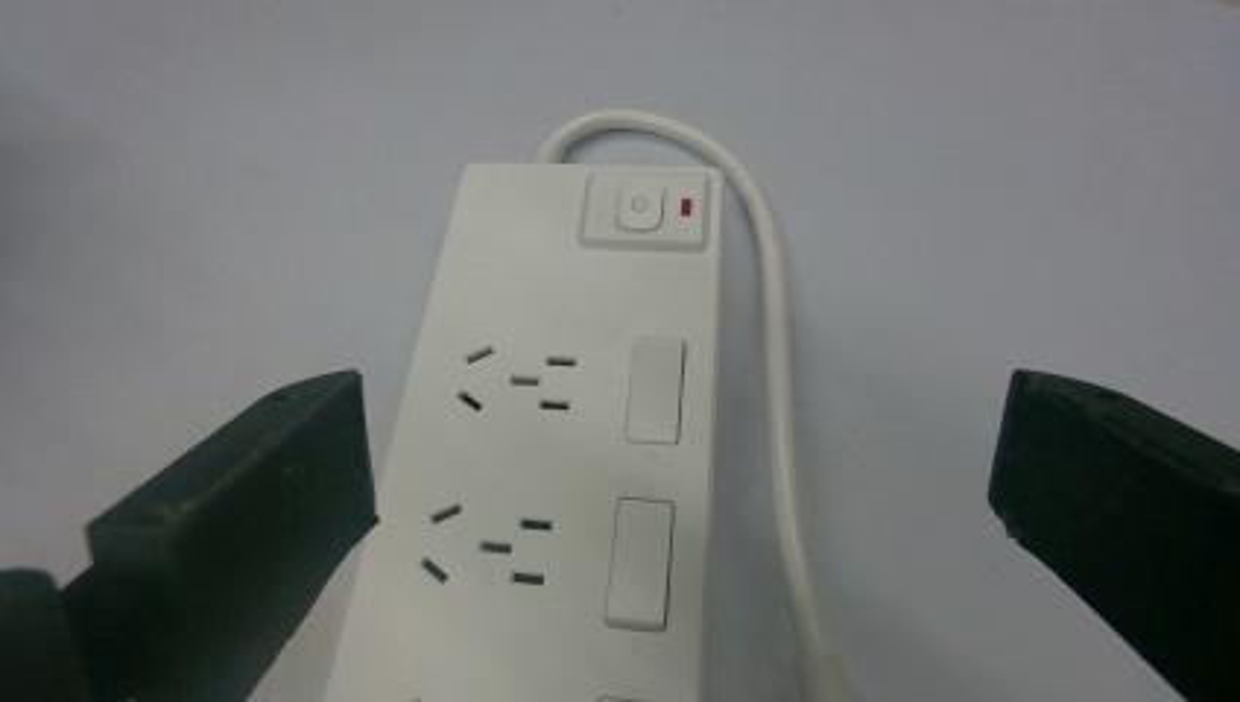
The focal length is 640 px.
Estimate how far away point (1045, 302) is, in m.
0.195
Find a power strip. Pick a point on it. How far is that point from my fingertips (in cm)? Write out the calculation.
Where the fingertips would meet: pixel (669, 387), depth ≈ 11.2 cm
Power strip: pixel (560, 440), depth ≈ 16.6 cm
Forward = object depth - fingertip depth = 16.6 - 11.2 = 5.4 cm
Right of the fingertips ≈ -2.4 cm
Down from the fingertips ≈ 1.7 cm
Total distance = √(forward² + right² + down²) = √(5.4² + (-2.4)² + 1.7²) = 6.1 cm
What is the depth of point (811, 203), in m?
0.219
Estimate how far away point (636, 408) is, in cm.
16.7
